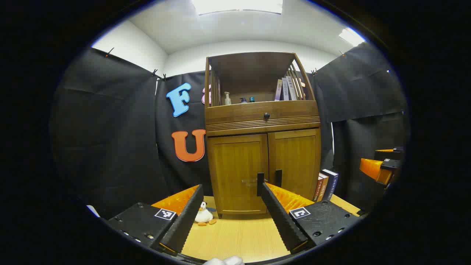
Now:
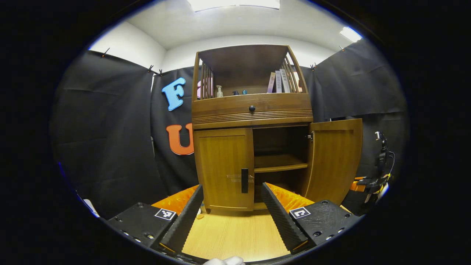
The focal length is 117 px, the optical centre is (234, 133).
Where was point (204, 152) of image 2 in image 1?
[219, 159]
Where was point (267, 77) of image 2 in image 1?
[273, 83]
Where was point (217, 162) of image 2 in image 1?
[232, 168]
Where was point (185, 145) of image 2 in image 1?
[191, 152]
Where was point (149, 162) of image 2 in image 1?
[155, 168]
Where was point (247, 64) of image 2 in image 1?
[254, 71]
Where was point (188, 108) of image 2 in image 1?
[194, 115]
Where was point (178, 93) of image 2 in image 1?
[183, 99]
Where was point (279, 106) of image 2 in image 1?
[290, 113]
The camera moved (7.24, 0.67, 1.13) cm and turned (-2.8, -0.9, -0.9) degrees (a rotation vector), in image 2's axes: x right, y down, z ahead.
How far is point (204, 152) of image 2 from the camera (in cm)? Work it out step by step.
In image 1: (219, 159)
Lens distortion: small
With the camera's turn undone = (219, 159) rotated by (2.8, 0.9, 0.9) degrees = (221, 153)
Shift in x = 221 - 204 = 17 px
Pixels from centre = 221 - 234 = -13 px
Depth = (focal length * move right - pixels from centre * move ahead) / shift = (117 * 7.24 - (-13) * 1.13) / 17 = (847.08 - (-14.69)) / 17 = 861.77 / 17 = 50.7 cm
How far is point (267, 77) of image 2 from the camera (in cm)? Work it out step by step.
In image 1: (273, 83)
Lens distortion: too large to triangulate
Estimated depth: about 80.7 cm
